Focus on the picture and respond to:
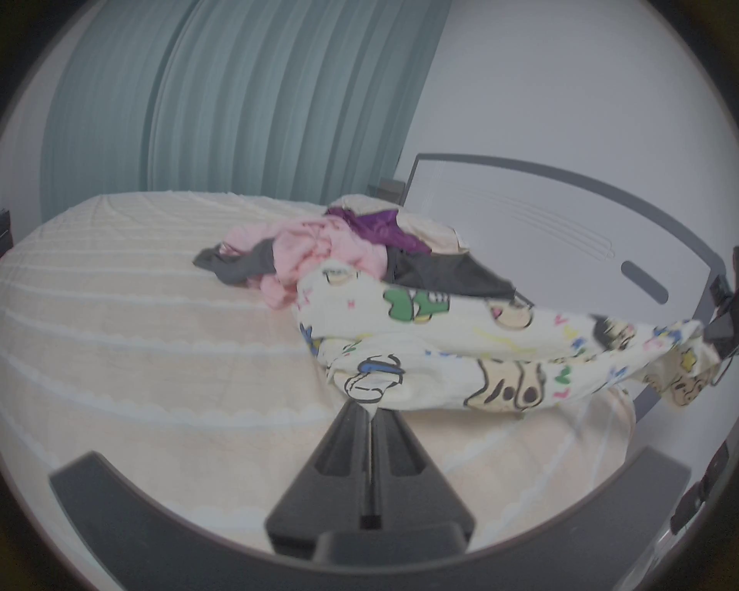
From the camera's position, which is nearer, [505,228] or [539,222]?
[539,222]

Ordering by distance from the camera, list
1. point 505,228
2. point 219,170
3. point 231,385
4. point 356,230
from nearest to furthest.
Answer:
point 231,385
point 356,230
point 505,228
point 219,170

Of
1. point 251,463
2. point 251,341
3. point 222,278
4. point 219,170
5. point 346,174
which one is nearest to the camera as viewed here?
point 251,463

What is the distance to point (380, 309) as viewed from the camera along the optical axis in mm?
136

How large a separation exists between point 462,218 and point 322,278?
0.827m

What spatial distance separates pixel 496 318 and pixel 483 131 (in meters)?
1.051

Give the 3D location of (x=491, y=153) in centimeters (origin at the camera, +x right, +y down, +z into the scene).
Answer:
(52.3, -60.5, 65.4)

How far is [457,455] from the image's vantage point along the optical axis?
0.479 ft

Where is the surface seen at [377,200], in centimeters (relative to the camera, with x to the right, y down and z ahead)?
(4.8, -53.2, 105.9)

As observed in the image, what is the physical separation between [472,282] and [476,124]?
3.300 feet

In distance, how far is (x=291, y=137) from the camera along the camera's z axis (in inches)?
39.66

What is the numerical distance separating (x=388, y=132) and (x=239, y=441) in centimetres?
174.1

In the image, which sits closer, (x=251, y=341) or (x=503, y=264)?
(x=251, y=341)

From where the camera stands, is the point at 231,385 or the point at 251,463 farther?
the point at 231,385

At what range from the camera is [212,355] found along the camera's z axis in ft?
0.537

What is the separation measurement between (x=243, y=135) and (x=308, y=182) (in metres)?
0.535

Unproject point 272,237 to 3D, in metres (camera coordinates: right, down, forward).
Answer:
(-0.159, -0.096, 0.304)

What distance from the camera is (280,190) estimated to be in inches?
46.36

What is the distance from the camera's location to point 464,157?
762 mm

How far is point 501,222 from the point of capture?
623 mm

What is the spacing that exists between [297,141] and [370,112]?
555 mm

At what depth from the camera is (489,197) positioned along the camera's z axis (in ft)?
2.184

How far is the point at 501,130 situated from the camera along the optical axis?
0.588 metres
